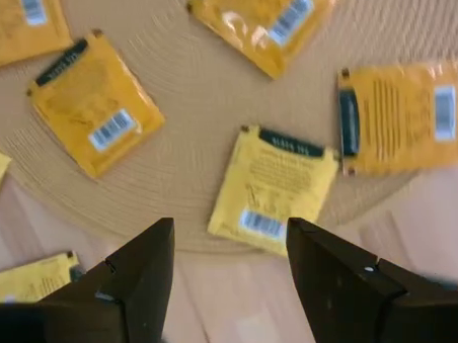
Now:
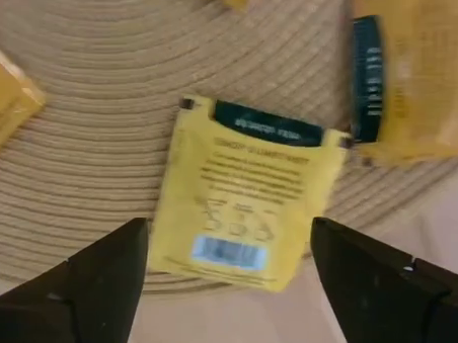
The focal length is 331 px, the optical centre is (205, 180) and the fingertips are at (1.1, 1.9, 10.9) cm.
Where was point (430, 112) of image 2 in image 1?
[386, 143]
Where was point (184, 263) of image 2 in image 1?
[234, 230]
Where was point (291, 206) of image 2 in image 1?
[303, 195]
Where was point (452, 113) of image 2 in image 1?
[399, 144]
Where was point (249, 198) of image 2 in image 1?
[278, 188]
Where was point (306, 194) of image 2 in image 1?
[313, 188]
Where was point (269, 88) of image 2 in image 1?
[291, 123]
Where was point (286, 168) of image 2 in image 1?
[301, 170]
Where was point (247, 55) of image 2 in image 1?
[279, 103]
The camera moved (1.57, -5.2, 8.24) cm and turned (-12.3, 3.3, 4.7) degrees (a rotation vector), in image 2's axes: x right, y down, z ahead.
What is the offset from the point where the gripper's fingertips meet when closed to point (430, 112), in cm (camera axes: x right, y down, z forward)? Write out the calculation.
Same point in image 1: (386, 143)
Lens distortion: small
With the camera's turn undone = (386, 143) rotated by (12.3, -3.3, -4.7) degrees = (364, 56)
Parallax in x = 364 - 430 = -66 px
Pixels from centre = 364 - 205 = 159 px
Depth = (focal length × move right - pixels from centre × move ahead) / parallax = (331 × 1.57 - 159 × 8.24) / (-66) = (519.67 - 1310.16) / (-66) = -790.49 / (-66) = 12.0 cm
Right of the camera = (x - centre x) × depth / focal length = (430 - 205) × 12.0 / 331 = 8.2 cm
Down from the camera = (y - centre y) × depth / focal length = (112 - 180) × 12.0 / 331 = -2.5 cm
From the fingertips = (right, down, depth) - fingertips = (8.2, -2.5, 12.0) - (1.1, 1.9, 10.9) = (7.1, -4.4, 1.1) cm
Between the fingers? no
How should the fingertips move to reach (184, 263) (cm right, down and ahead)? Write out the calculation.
Same point in image 1: (234, 230)
Lens distortion: small
With the camera's turn undone = (234, 230) rotated by (12.3, -3.3, -4.7) degrees = (216, 157)
Parallax in y = 157 - 263 = -106 px
Pixels from centre = 157 - 180 = -23 px
Depth = (focal length × move down - pixels from centre × move ahead) / parallax = (331 × (-5.2) - (-23) × 8.24) / (-106) = (-1721.2 - (-189.52)) / (-106) = -1531.68 / (-106) = 14.4 cm
Right of the camera = (x - centre x) × depth / focal length = (184 - 205) × 14.4 / 331 = -0.9 cm
Down from the camera = (y - centre y) × depth / focal length = (263 - 180) × 14.4 / 331 = 3.6 cm
From the fingertips = (right, down, depth) - fingertips = (-0.9, 3.6, 14.4) - (1.1, 1.9, 10.9) = (-2.0, 1.7, 3.5) cm
Between the fingers? no
